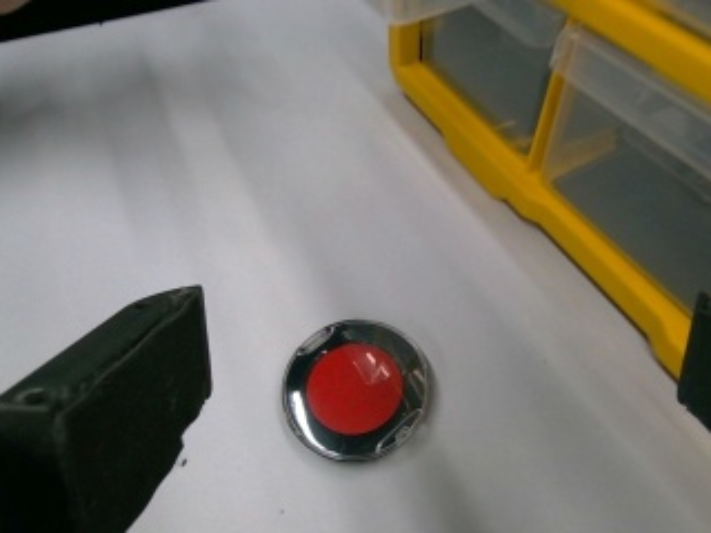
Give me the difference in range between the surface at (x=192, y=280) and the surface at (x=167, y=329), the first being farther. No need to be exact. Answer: about 17 cm
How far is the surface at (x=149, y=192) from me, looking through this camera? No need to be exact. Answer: about 29 cm
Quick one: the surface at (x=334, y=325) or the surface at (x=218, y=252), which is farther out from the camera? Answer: the surface at (x=218, y=252)
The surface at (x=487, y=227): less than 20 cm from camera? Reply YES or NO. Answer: NO
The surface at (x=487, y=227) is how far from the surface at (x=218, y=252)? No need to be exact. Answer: about 14 cm
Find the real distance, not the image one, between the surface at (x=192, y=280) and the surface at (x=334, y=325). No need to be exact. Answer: about 8 cm
